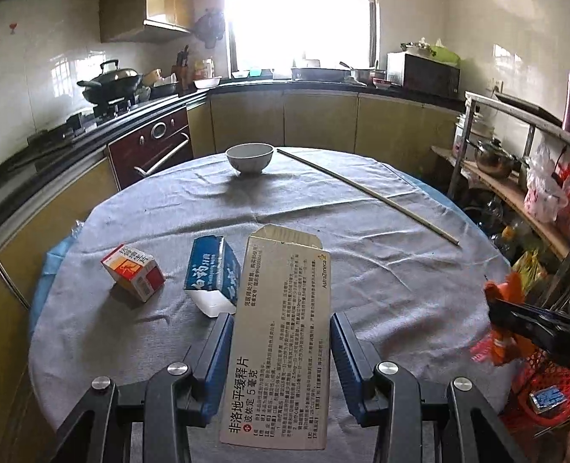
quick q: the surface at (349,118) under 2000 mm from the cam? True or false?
true
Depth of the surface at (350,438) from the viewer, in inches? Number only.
6.8
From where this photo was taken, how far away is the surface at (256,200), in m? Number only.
0.512
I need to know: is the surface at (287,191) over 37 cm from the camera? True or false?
true
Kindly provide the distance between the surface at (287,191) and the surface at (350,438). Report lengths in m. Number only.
0.457
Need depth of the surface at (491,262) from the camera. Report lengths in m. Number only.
0.333
